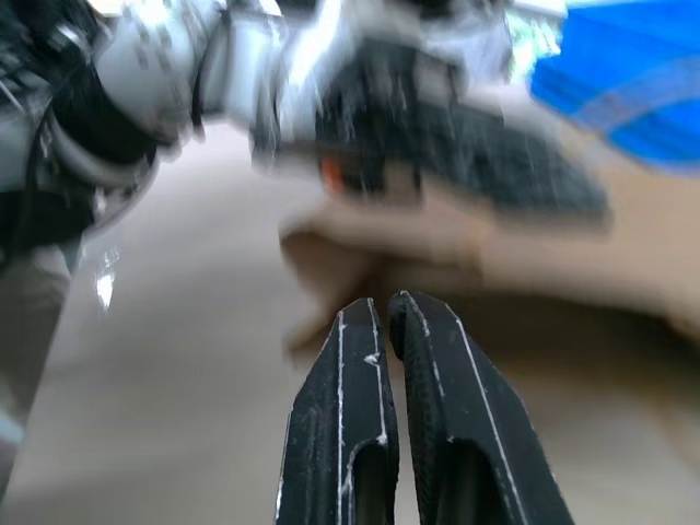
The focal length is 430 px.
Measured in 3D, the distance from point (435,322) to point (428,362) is 11mm.
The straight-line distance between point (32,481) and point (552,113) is 602mm.
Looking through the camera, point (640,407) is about 229mm away.
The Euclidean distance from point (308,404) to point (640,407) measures 240mm.
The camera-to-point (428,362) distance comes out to 69mm.
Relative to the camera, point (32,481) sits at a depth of 219mm.
